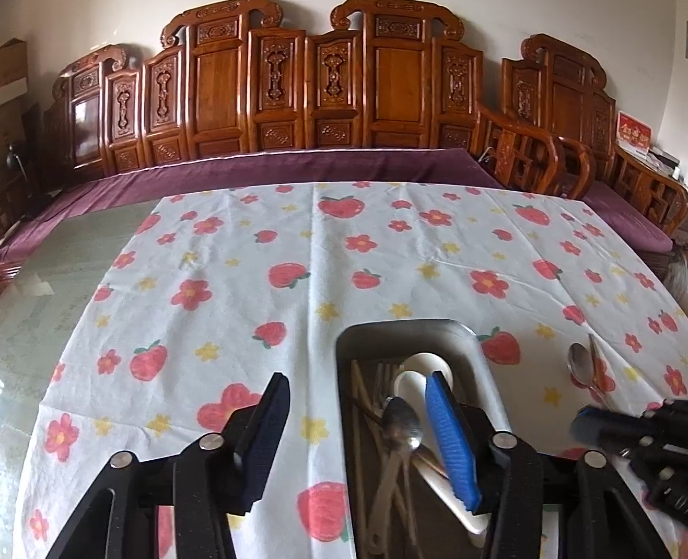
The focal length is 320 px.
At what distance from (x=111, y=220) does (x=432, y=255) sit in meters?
0.640

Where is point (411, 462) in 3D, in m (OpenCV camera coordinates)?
(0.049, 0.135, 0.206)

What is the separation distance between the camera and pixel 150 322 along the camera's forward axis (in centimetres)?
33.6

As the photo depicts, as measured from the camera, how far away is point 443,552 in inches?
6.37

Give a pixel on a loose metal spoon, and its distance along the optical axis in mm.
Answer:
[580,362], 275 mm

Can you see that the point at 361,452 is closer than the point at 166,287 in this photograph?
Yes

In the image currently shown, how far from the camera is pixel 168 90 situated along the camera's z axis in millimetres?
1013

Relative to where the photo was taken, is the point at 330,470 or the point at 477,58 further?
the point at 477,58

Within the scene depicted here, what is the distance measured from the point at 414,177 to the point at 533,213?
1.388ft

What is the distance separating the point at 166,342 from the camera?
12.39 inches

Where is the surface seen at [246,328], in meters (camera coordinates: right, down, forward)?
(-0.106, 0.052, 0.333)

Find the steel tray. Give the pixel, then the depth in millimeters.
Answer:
(481, 362), 238 millimeters

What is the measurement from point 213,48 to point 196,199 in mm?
869

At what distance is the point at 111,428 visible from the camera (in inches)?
8.99

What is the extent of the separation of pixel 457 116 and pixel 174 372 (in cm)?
127.4

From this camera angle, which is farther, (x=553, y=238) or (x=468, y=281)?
(x=553, y=238)

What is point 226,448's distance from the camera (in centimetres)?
7.4

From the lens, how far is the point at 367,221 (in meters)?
0.503

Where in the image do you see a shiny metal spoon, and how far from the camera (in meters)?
(400, 422), 0.207 meters

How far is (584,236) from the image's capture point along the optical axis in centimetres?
51.2

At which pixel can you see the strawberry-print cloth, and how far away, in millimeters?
(234, 278), 396 millimeters
